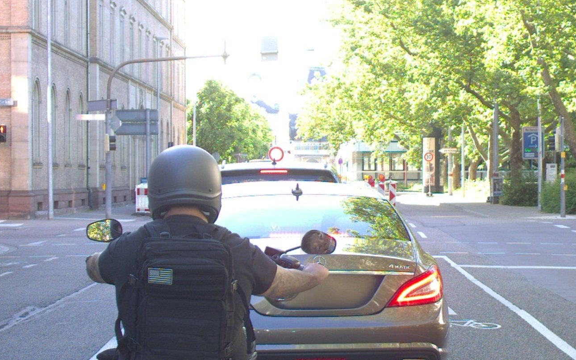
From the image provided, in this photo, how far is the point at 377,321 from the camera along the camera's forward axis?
361 inches

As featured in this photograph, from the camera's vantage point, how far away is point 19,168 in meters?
48.7

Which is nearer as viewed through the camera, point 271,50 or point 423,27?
point 271,50

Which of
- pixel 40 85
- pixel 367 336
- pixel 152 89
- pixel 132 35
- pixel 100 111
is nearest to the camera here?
pixel 367 336

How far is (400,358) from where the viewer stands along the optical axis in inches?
359

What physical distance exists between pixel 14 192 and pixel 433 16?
92.2 ft

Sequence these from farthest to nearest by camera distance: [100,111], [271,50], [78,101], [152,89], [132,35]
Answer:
[152,89] > [132,35] > [100,111] > [78,101] > [271,50]

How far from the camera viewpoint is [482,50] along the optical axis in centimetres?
7129

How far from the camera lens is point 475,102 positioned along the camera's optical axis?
74.6 meters

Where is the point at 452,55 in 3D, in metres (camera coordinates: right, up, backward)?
(7.51, 5.65, -69.57)

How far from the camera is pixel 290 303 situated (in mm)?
5328

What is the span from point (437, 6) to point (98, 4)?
1999 cm

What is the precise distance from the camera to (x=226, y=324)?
4.90 m

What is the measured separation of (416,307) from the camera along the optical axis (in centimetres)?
920

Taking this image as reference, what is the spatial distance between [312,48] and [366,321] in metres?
43.0

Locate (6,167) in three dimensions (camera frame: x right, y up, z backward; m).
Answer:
(-8.86, 0.38, -48.55)

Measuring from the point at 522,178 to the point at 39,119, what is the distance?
30.3 metres

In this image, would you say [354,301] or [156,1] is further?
[156,1]

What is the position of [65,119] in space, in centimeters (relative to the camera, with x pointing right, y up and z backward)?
(-708, 190, -4899)

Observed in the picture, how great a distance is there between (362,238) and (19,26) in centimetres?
3994

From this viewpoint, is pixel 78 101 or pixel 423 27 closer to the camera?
pixel 78 101

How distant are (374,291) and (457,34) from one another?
60.9 meters

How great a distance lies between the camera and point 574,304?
17.7 m
